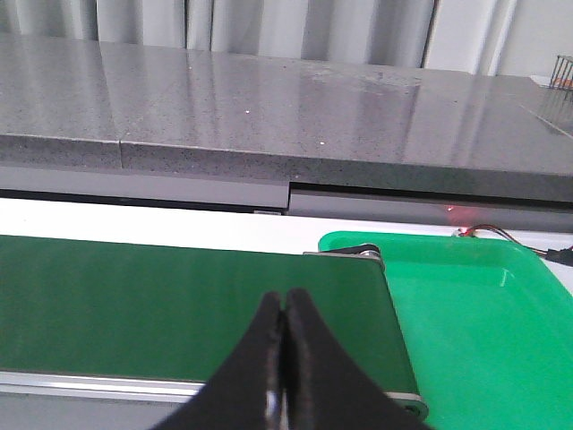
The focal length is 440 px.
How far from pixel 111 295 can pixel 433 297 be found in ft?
1.095

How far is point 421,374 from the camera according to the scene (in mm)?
394

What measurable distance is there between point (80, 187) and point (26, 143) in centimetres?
8.4

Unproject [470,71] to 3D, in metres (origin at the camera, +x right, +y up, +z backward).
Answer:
(0.469, 0.335, -1.116)

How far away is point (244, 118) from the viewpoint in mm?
680

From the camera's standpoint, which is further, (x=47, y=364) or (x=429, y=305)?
(x=429, y=305)

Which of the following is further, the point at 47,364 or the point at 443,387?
the point at 443,387

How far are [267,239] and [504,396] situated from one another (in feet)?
0.995

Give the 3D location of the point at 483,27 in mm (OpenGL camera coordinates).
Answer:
(479, 425, -1068)

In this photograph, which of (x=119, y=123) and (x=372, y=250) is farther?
(x=119, y=123)

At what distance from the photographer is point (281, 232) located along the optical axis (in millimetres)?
581

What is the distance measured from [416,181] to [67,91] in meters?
0.565

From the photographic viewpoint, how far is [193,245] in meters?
0.543

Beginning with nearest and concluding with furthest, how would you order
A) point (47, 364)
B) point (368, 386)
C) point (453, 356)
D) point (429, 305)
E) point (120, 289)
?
point (368, 386)
point (47, 364)
point (120, 289)
point (453, 356)
point (429, 305)

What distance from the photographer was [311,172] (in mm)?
585

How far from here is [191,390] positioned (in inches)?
11.58

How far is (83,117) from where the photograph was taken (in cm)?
62.7

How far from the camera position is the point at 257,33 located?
1.094 metres

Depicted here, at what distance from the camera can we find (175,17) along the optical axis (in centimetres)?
105.0

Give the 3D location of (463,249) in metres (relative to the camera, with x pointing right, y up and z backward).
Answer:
(0.217, -0.054, -0.534)

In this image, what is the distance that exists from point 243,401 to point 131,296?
0.316 m

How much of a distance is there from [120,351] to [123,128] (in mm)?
371

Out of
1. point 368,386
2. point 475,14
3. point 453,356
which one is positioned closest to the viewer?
point 368,386
